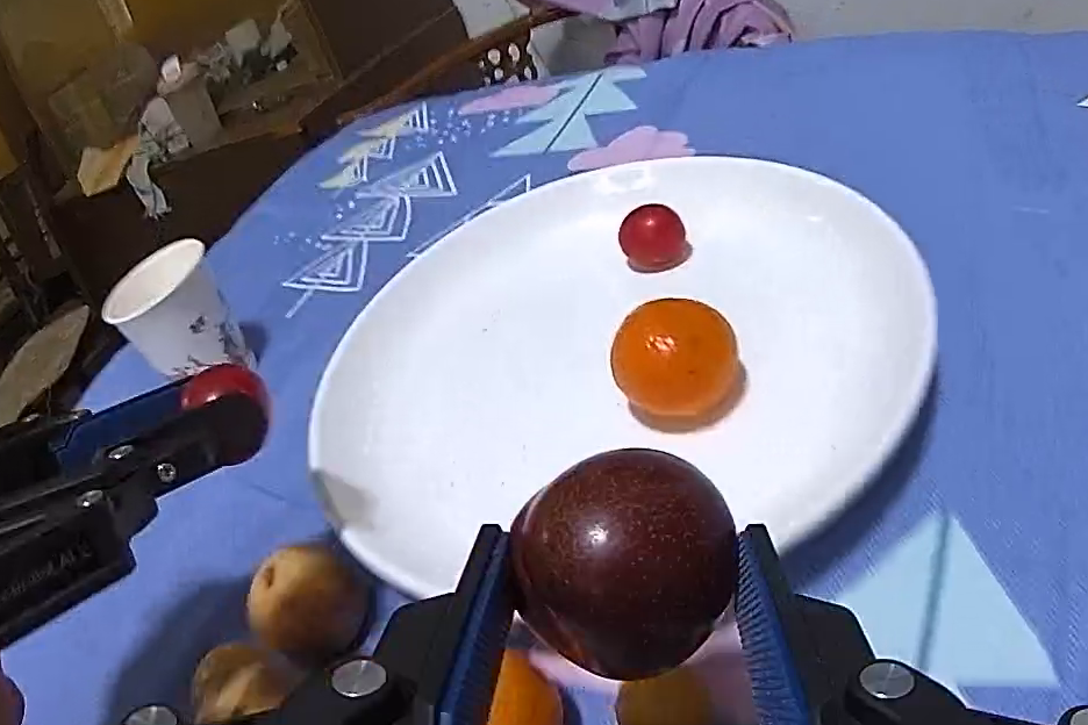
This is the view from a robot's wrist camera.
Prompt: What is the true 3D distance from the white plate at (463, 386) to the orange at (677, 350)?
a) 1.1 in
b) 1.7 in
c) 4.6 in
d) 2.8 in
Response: c

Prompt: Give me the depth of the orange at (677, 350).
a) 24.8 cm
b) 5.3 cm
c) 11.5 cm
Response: a

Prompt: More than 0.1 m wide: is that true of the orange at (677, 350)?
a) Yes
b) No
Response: b

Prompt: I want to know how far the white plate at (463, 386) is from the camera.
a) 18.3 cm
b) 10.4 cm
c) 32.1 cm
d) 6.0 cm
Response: c

